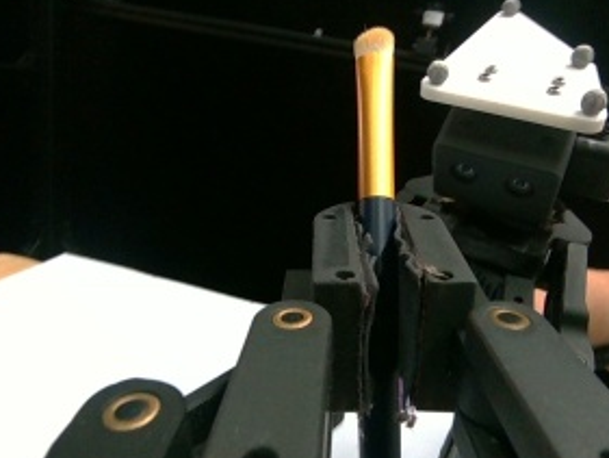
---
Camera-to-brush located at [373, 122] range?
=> About 0.10 meters from the camera.
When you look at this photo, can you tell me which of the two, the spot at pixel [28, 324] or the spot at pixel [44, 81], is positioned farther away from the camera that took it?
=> Farther: the spot at pixel [44, 81]
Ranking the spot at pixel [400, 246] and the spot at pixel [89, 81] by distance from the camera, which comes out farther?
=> Probably the spot at pixel [89, 81].
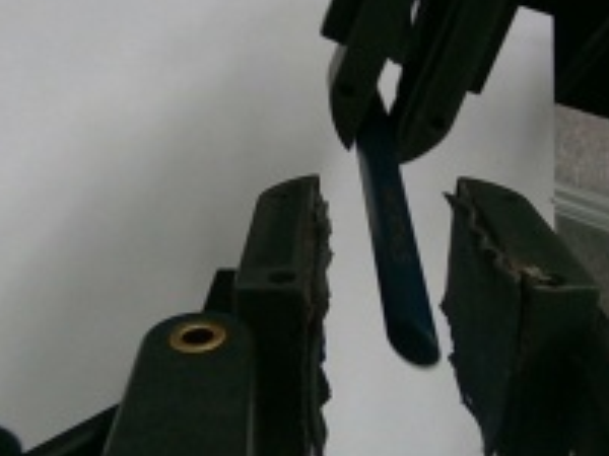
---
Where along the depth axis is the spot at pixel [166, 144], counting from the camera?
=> Roughly 0.30 meters from the viewpoint.
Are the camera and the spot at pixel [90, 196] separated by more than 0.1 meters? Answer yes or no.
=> Yes
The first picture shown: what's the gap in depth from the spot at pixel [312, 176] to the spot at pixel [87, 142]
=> That's about 0.19 meters.
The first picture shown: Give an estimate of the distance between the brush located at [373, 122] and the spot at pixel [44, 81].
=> Close to 1.42 meters.
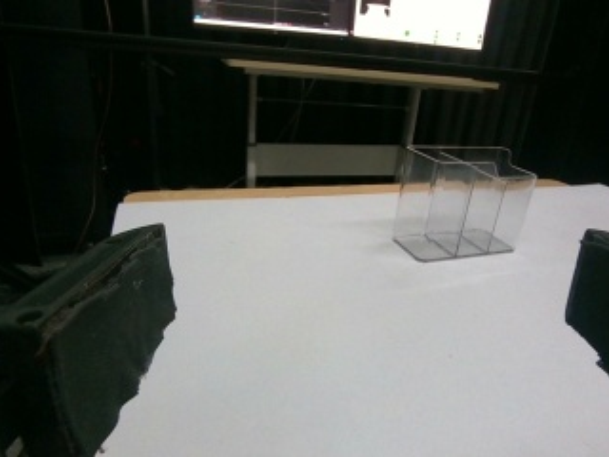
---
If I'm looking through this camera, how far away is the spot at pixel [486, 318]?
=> The camera is 0.32 meters from the spot at pixel [486, 318].
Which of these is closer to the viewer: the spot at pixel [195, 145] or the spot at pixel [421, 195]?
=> The spot at pixel [421, 195] sits closer.
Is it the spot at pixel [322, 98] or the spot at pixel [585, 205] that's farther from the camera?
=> The more distant is the spot at pixel [322, 98].
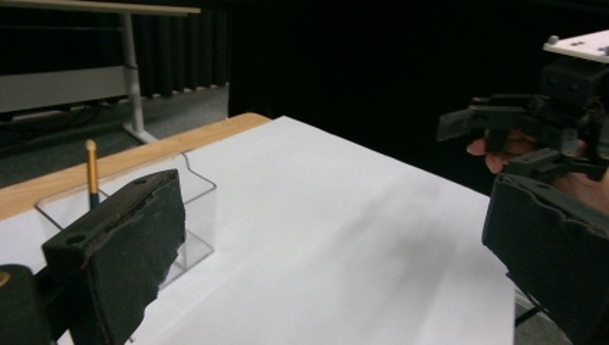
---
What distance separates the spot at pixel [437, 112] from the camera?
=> The spot at pixel [437, 112] sits about 1.16 meters away.
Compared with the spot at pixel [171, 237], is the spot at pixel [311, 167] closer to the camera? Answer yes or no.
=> No
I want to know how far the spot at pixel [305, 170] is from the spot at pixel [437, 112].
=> I'd say 0.83 meters.
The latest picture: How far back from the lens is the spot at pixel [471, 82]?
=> The camera is 1.07 meters from the spot at pixel [471, 82].
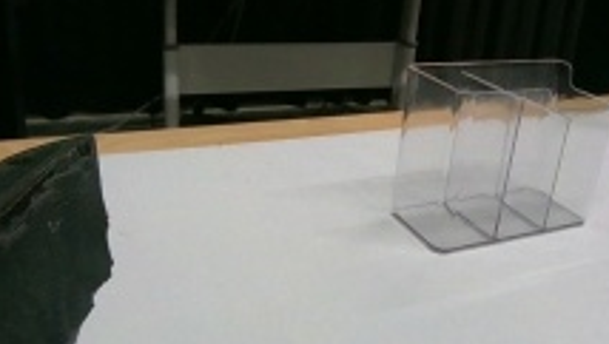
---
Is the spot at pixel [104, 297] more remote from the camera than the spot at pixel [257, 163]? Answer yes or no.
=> No
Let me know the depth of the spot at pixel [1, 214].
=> Maybe 0.07 meters.
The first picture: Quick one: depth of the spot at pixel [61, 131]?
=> 1.34 meters from the camera.
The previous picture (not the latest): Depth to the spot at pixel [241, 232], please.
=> 0.38 meters.
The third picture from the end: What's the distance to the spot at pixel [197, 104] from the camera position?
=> That's 2.03 meters.
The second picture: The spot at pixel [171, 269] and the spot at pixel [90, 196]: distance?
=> About 0.05 meters, straight-line.
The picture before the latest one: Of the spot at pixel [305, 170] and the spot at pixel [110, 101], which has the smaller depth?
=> The nearer one is the spot at pixel [305, 170].
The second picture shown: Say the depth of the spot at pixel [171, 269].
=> The depth is 0.25 meters.
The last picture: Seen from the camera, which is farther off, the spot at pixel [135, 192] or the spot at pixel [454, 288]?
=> The spot at pixel [135, 192], it's more distant.
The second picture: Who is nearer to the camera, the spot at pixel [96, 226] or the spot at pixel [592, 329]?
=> Closer: the spot at pixel [592, 329]
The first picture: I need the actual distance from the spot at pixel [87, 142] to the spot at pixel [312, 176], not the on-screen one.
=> About 0.68 meters, straight-line.
